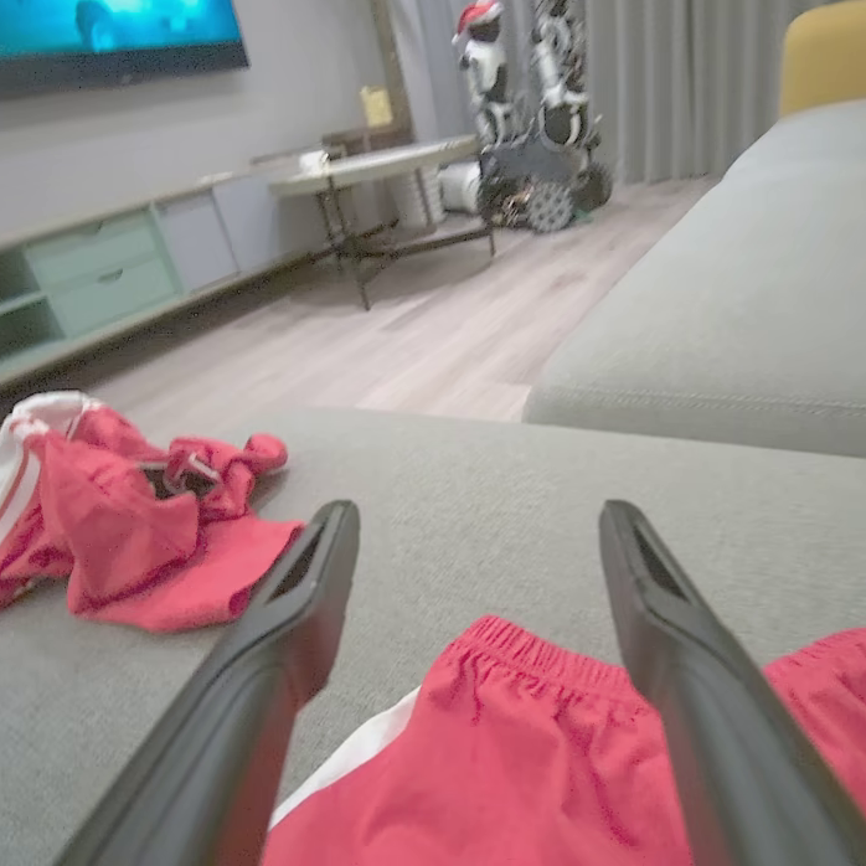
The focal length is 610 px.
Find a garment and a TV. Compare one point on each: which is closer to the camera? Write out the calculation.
Garment: pixel (98, 516), depth ~ 33.0 cm
TV: pixel (26, 32), depth ~ 185.5 cm
Compare the depths: 33.0 < 185.5
Closer to the camera: garment
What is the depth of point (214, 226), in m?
2.228
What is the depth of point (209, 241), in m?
2.220
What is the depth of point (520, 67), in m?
3.426
